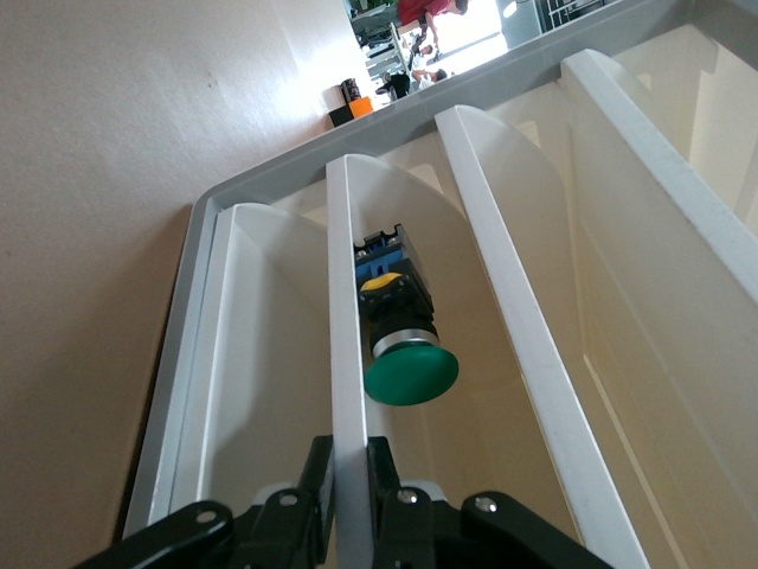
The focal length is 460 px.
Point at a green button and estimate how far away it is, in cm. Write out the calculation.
Pixel: (415, 373)
Endpoints: (365, 375), (456, 375)
Span in pixels = 456 − 365 = 91 px
True span ≈ 3.6 cm
Distance = focal length × true span / span in pixels = 460 × 3.6 / 91 = 18.2 cm
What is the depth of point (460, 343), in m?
0.357
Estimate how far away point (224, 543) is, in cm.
10.7
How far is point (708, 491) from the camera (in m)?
0.229
